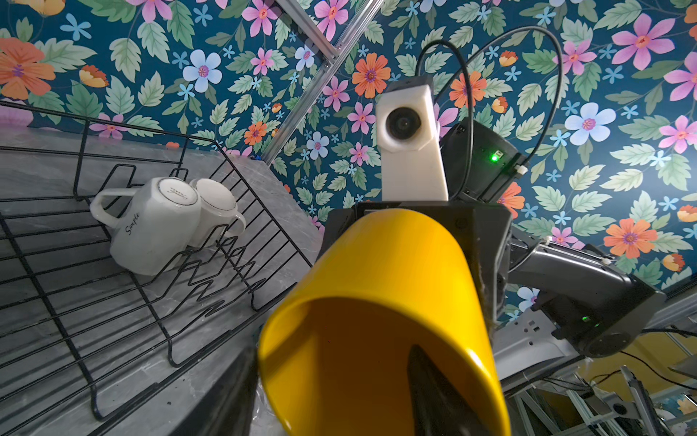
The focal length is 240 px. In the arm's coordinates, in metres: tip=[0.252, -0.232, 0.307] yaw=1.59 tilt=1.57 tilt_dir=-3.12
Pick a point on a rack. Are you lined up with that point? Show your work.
Rack: at (113, 302)
Where the gripper would land if it went straight down: (332, 361)
Gap right in the picture: about -0.129 m
Gap up in the picture: about 0.176 m
Picture right, in the arm's axes = (cos(yaw), sin(yaw)) = (cos(1.59), sin(1.59)) = (-0.019, 1.000)
Picture up, in the arm's axes = (-sin(yaw), cos(yaw)) = (-1.000, -0.019)
Move = gap right * picture right + gap up * picture up = -0.129 * (-0.019, 1.000) + 0.176 * (-1.000, -0.019) = (-0.174, -0.132) m
Goal = tip + move = (0.252, -0.232) + (-0.174, -0.132) = (0.078, -0.364) m
Distance to move = sqrt((-0.174)^2 + (-0.132)^2) = 0.218 m
Lined up (within 0.02 m)? 0.218 >= 0.02, so no
